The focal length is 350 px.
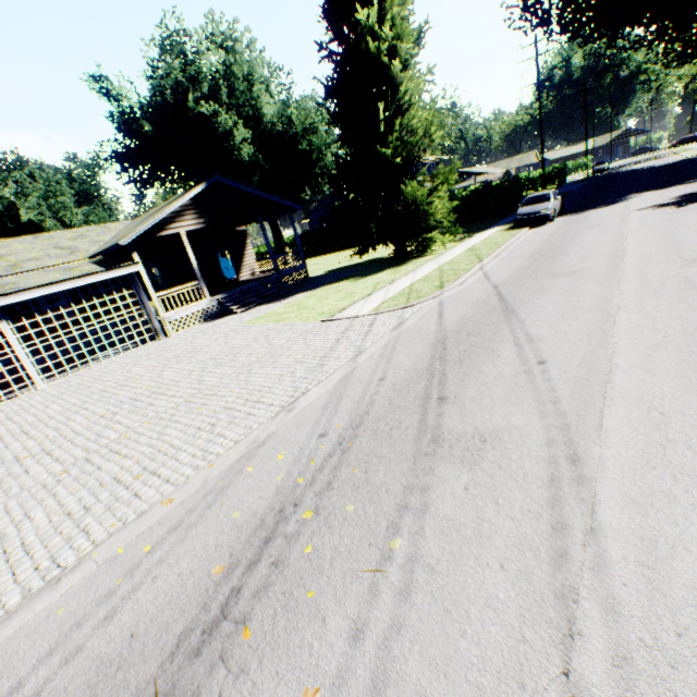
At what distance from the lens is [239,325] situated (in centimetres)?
1514

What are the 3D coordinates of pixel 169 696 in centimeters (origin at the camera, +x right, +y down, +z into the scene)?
(-133, 257, 258)

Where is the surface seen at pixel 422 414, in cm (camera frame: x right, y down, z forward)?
(109, 98, 517)

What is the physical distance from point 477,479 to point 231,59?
37.4 metres

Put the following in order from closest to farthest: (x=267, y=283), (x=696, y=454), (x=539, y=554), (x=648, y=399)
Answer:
1. (x=539, y=554)
2. (x=696, y=454)
3. (x=648, y=399)
4. (x=267, y=283)

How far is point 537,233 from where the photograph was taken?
1753 centimetres

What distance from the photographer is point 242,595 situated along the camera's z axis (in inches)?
125

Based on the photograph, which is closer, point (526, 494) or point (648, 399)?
point (526, 494)

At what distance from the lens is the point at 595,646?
224cm

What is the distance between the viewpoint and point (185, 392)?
28.8 ft

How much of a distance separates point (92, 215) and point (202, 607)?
72076mm

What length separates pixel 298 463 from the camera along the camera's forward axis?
4.82 m

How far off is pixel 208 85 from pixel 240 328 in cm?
2578

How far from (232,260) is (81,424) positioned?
18029 mm

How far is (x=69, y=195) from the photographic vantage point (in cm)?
5625

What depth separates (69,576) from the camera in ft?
12.9

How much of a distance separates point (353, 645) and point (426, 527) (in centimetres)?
116

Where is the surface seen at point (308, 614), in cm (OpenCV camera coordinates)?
(-33, 220, 287)

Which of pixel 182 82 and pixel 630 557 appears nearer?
pixel 630 557

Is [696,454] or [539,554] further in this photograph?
[696,454]

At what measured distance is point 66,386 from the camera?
12.7 meters

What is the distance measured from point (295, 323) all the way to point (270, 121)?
93.8 feet

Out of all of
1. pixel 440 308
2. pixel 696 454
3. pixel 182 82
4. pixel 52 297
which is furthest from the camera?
pixel 182 82
